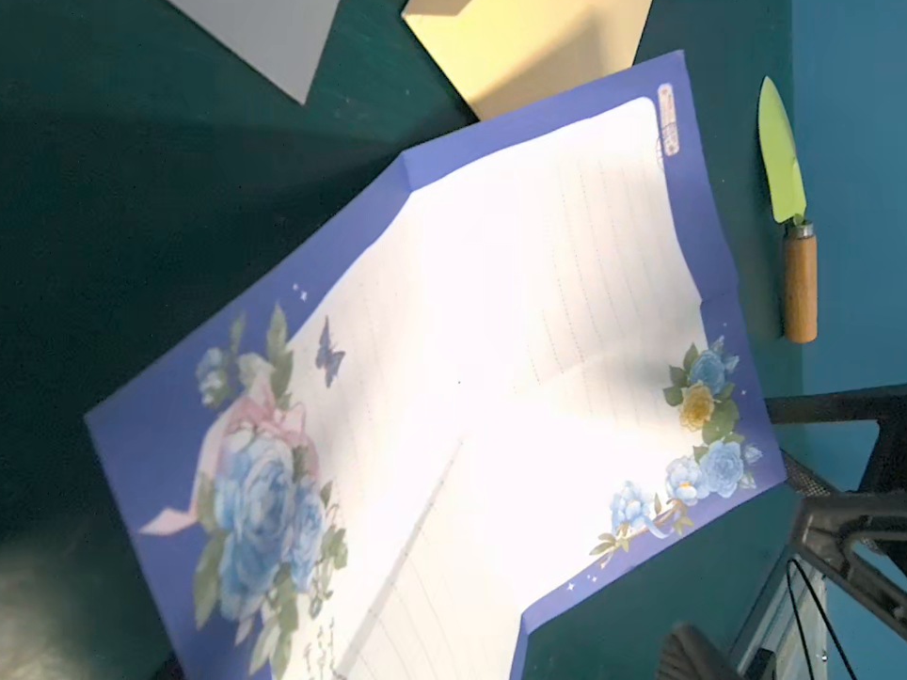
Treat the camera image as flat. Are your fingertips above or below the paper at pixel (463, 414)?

below

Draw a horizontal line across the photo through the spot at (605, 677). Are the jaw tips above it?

yes

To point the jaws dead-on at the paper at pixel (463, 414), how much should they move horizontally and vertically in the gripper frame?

0.006 m right, 0.039 m down

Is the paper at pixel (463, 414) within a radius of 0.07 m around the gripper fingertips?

no

